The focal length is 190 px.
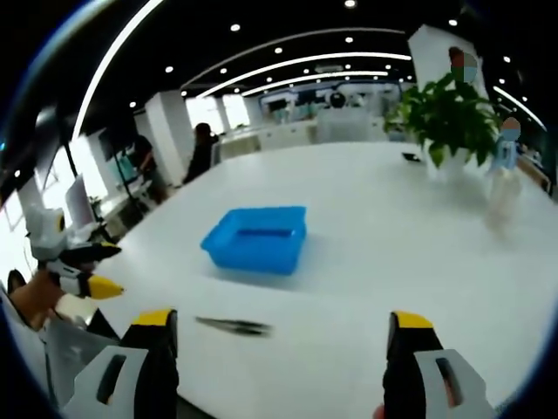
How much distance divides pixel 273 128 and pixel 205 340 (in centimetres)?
277.4

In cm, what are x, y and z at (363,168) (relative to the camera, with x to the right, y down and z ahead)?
(28.5, -19.2, 58.0)

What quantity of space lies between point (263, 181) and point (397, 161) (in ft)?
1.731

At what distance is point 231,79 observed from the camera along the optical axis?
3634 millimetres

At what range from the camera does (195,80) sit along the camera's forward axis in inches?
119.28

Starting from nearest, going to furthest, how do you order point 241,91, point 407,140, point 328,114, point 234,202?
1. point 234,202
2. point 328,114
3. point 407,140
4. point 241,91

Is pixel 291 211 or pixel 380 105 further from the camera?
pixel 380 105

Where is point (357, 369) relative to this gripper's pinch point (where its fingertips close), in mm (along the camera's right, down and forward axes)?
(78, 97, 16)

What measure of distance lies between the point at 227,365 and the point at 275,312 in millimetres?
99

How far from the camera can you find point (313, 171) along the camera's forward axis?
638 millimetres

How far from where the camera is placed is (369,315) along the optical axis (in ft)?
0.633

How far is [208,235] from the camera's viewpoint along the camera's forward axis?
329 millimetres

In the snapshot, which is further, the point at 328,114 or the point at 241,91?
the point at 241,91

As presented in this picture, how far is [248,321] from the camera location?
0.741ft

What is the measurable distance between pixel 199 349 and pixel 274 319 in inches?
4.65

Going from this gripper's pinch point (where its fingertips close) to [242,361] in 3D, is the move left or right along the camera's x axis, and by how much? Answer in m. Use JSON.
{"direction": "left", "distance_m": 0.051}

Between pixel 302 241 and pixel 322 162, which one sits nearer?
pixel 302 241

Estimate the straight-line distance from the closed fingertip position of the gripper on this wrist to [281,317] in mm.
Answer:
117

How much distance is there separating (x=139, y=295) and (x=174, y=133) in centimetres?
384.5

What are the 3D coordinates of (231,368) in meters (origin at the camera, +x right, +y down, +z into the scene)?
(-0.061, 0.178, 0.169)

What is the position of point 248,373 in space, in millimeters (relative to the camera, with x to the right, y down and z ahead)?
(-38, 176, 163)

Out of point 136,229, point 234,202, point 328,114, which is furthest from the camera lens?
point 328,114

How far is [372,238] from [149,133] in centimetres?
476.8

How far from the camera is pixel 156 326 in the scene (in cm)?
7.0

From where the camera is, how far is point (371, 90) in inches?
141.73

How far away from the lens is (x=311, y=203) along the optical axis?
449mm

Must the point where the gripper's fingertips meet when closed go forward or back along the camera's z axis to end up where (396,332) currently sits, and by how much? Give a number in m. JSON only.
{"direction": "back", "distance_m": 0.059}
